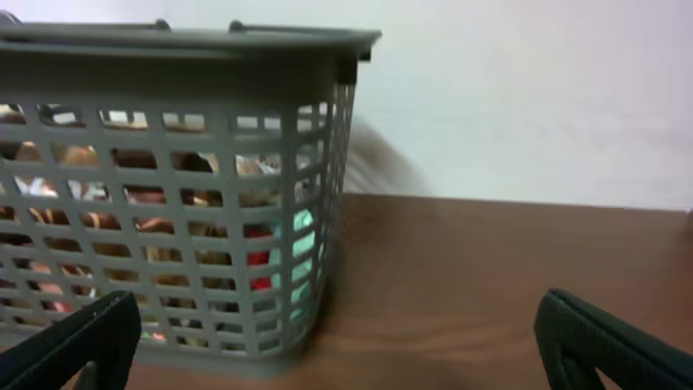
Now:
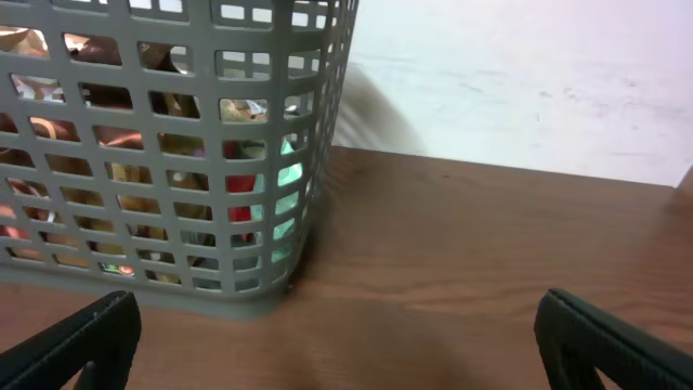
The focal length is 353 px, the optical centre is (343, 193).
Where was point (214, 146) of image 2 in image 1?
[236, 229]
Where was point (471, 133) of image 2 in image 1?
[476, 172]
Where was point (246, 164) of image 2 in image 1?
[263, 241]
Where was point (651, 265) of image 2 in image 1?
[668, 298]
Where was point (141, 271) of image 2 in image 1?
[172, 337]
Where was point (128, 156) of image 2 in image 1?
[161, 240]
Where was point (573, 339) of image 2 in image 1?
on the gripper
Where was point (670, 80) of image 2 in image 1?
[665, 110]
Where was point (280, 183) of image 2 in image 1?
[295, 254]
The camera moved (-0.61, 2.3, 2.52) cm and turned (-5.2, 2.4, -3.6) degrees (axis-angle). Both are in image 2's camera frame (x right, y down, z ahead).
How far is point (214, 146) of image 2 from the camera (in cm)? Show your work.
Match in image 1: (236, 229)
Lens distortion: small
Without the rotation = (236, 229) rotated by (5.2, -2.4, 3.6) degrees = (219, 190)
Disparity in y = 190 - 146 = 44 px
Pixels from centre = 190 - 193 = -3 px
Depth = (focal length * move down - pixels from centre * move ahead) / disparity = (353 * 2.3 - (-3) * 2.52) / 44 = (811.9 - (-7.56)) / 44 = 819.46 / 44 = 18.6 cm
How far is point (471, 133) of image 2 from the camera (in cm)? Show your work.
Match in image 1: (476, 172)
Lens distortion: small
Without the rotation = (476, 172) rotated by (5.2, -2.4, 3.6) degrees = (462, 148)
Disparity in y = 148 - 133 = 15 px
Pixels from centre = 148 - 193 = -45 px
Depth = (focal length * move down - pixels from centre * move ahead) / disparity = (353 * 2.3 - (-45) * 2.52) / 15 = (811.9 - (-113.4)) / 15 = 925.3 / 15 = 61.7 cm
